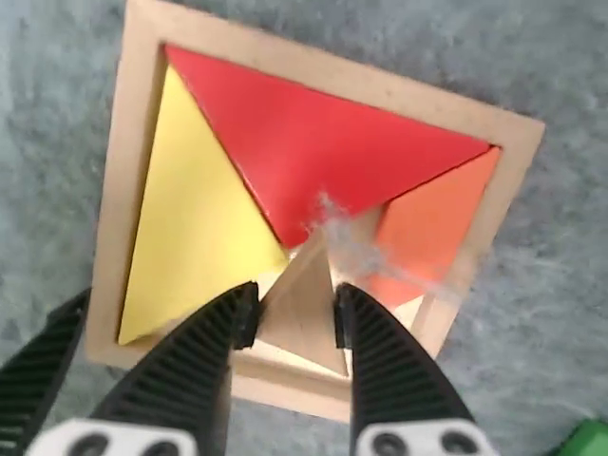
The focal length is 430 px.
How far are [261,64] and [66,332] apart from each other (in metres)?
0.106

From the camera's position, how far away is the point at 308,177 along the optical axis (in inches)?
5.23

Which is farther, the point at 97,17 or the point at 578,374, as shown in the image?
the point at 578,374

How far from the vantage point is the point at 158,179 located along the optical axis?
0.136 m

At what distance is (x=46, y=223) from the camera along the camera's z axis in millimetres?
151

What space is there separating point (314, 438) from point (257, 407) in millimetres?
28

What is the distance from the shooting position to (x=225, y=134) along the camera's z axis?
12.9 centimetres

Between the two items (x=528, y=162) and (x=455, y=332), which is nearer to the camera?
(x=528, y=162)

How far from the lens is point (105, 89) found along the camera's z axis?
5.33 inches

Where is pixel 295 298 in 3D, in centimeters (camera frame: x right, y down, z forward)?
(-0.5, 1.9, 11.8)

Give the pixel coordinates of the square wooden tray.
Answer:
(328, 78)

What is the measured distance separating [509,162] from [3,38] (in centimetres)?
15.9

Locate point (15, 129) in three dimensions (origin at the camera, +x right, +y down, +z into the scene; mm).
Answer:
(-97, -32, 140)

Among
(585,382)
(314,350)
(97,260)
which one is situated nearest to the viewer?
(314,350)

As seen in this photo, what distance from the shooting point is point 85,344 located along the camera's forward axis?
0.514ft

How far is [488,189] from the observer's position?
132 millimetres

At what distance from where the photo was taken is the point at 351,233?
0.461 ft

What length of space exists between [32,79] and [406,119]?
4.60 inches
